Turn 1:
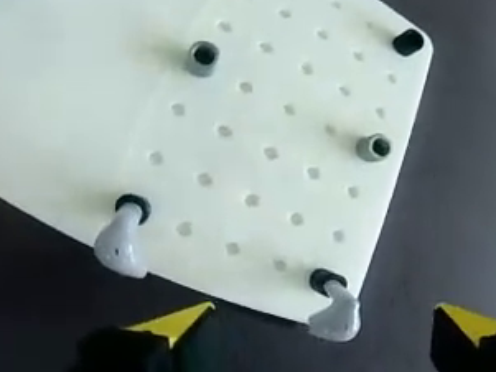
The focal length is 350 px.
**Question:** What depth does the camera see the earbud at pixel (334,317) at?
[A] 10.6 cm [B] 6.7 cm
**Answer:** [A] 10.6 cm

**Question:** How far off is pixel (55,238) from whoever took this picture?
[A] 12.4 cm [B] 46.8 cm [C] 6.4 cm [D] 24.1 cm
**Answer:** [A] 12.4 cm

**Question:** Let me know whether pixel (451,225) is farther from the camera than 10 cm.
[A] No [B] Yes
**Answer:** [B] Yes

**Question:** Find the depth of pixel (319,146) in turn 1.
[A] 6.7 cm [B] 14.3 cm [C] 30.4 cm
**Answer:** [B] 14.3 cm

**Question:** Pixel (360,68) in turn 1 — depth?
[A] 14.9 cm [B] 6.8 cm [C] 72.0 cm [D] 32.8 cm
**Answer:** [A] 14.9 cm

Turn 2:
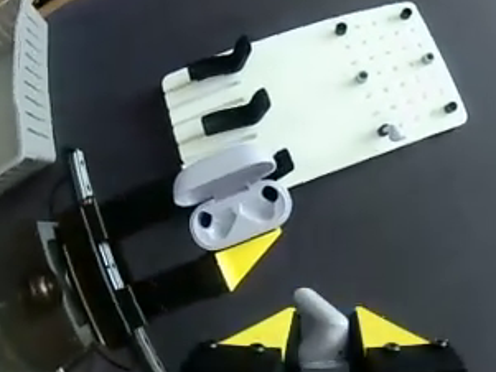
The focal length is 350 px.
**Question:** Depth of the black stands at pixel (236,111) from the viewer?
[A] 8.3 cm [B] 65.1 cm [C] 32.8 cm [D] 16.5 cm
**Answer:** [C] 32.8 cm

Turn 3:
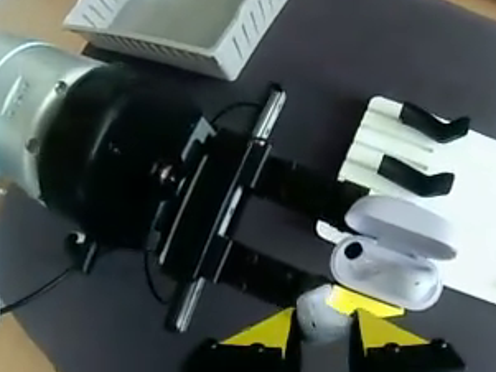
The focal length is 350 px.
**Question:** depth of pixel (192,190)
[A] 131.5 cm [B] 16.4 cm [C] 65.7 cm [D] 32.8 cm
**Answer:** [B] 16.4 cm

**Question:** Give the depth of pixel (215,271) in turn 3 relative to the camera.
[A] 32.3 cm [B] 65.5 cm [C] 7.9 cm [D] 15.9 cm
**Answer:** [D] 15.9 cm

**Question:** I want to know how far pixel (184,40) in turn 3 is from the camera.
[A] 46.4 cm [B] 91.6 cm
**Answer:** [A] 46.4 cm

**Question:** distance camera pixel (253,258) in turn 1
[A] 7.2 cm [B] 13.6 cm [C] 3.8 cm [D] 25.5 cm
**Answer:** [B] 13.6 cm

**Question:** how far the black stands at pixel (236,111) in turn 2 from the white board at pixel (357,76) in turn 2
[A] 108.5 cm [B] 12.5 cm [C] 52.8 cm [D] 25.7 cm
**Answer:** [B] 12.5 cm

